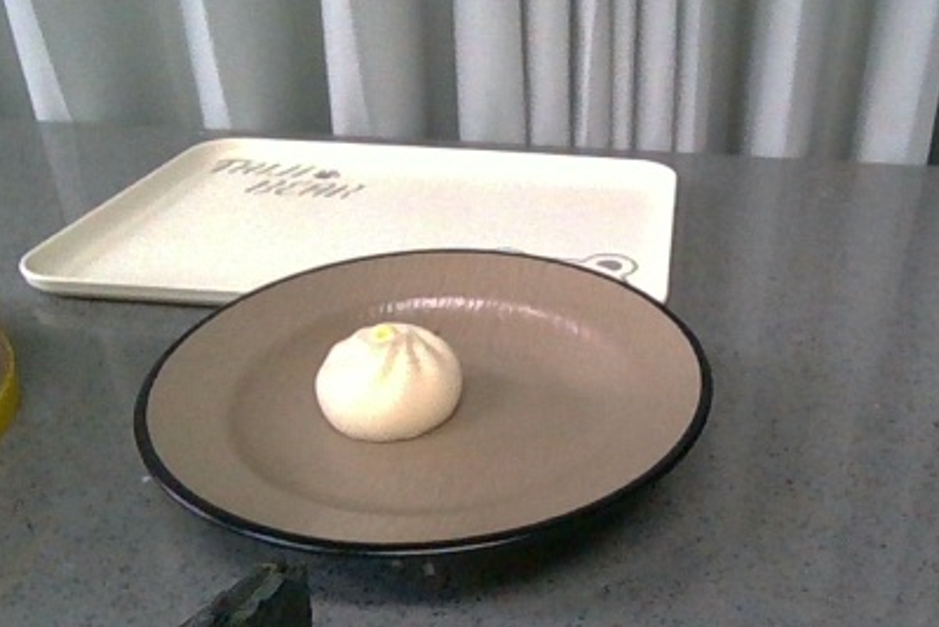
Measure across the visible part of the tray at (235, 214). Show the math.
True size ≈ 38.8 cm
Edges: (76, 221), (672, 221)
Apparent size = 672 − 76 = 596 px
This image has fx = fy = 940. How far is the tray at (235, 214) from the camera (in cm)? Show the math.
Distance from the camera = focal length × true size / apparent size = 940 × 38.8 / 596 = 61.2 cm
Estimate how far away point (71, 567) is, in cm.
34.5
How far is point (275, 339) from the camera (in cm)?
42.0
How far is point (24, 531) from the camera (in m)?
0.361
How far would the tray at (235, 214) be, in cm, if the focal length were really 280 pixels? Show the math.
Distance from the camera = focal length × true size / apparent size = 280 × 38.8 / 596 = 18.2 cm
